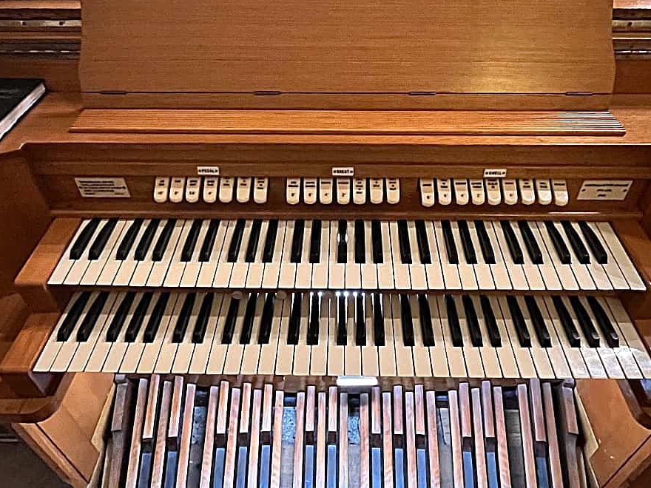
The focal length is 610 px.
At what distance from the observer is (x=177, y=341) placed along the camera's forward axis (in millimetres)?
1155

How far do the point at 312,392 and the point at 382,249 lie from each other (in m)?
0.71

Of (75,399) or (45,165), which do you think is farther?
(75,399)

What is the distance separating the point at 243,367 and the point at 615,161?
800 millimetres

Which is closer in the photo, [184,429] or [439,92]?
[439,92]

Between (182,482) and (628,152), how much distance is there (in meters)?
1.35

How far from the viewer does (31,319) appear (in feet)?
3.85

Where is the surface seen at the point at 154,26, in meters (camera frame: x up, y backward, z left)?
(0.42, -1.19, 0.33)

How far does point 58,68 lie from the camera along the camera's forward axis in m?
1.32

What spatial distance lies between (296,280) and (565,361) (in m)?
0.51

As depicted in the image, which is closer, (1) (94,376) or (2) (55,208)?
(2) (55,208)

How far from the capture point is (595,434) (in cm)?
163

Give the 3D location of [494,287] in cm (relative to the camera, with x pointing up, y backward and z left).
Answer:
(-8, -110, -31)

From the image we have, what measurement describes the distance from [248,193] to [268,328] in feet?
0.87

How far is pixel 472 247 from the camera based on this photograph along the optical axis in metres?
1.18

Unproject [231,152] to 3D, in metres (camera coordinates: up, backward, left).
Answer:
(0.17, -1.18, 0.18)

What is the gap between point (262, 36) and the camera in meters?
1.19

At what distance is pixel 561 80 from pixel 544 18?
0.12m

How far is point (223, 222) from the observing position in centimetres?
126

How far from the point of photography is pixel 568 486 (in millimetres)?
1645

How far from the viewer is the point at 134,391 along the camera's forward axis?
70.6 inches
